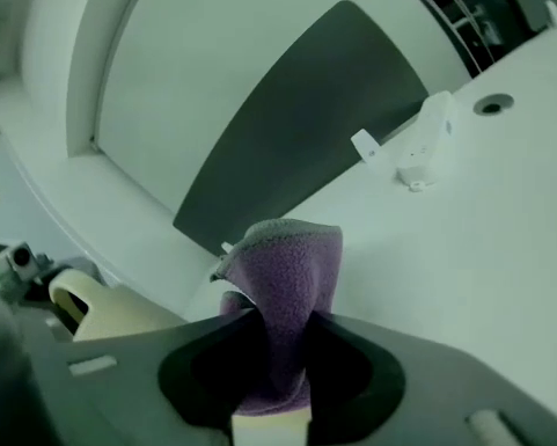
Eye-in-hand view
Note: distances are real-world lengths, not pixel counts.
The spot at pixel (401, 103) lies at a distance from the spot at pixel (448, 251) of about 28.6 cm.
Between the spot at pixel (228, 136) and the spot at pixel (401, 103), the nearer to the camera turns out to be the spot at pixel (401, 103).
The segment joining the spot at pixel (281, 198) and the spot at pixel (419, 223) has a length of 33.1 cm.
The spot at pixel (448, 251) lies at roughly 11.6 cm from the camera.
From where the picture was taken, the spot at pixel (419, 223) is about 15.8 cm away.
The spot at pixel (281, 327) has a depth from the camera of 8.7 cm.
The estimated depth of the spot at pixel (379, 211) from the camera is 22.1 cm.
